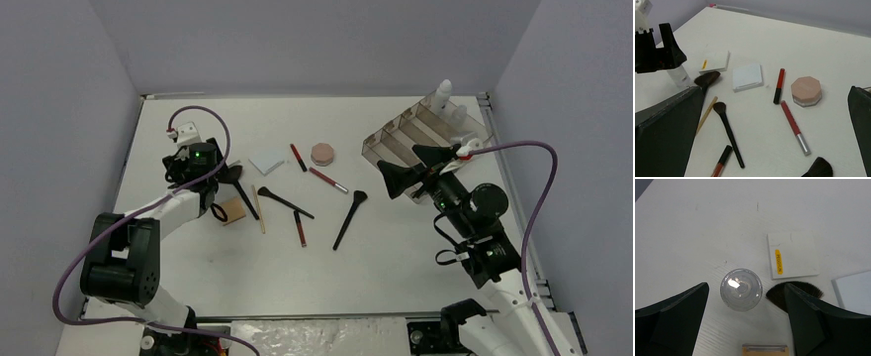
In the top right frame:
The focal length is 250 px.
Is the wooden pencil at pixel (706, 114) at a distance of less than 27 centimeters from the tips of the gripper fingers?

nope

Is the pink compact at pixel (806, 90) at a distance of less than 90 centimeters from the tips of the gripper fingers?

yep

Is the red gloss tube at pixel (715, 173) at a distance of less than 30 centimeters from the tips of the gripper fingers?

nope

